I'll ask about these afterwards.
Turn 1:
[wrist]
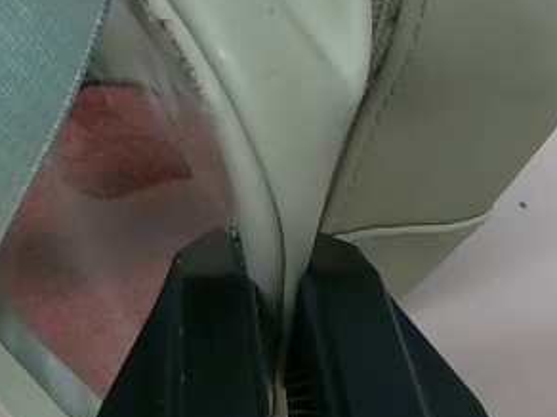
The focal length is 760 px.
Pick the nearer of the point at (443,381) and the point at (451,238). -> point at (443,381)
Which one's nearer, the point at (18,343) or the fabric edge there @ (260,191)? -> fabric edge there @ (260,191)
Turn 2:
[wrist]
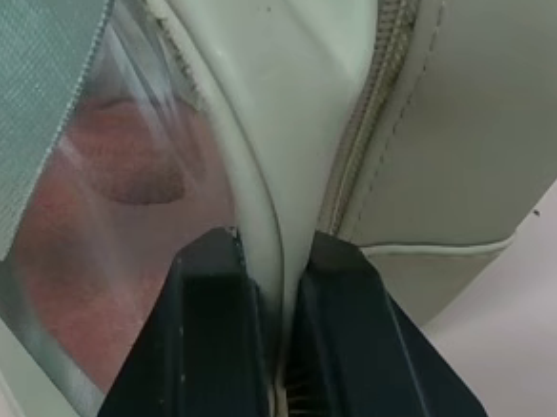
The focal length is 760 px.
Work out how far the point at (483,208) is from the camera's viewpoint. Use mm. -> 139
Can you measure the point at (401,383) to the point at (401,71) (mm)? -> 51
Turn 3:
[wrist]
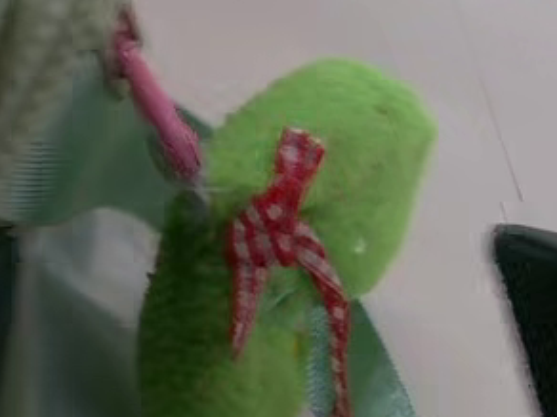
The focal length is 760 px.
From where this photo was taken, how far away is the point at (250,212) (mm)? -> 104
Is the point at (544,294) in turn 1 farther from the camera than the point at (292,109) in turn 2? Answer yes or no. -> yes
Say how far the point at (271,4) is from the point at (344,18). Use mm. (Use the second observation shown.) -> 9
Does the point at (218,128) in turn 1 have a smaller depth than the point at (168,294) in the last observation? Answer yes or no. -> yes
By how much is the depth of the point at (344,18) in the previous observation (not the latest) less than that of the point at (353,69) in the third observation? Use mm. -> 29
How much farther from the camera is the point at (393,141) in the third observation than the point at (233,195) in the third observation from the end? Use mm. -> 35
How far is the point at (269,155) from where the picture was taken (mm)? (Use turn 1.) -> 76
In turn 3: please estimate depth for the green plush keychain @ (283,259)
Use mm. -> 108
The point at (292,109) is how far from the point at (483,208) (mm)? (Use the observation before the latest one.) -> 68
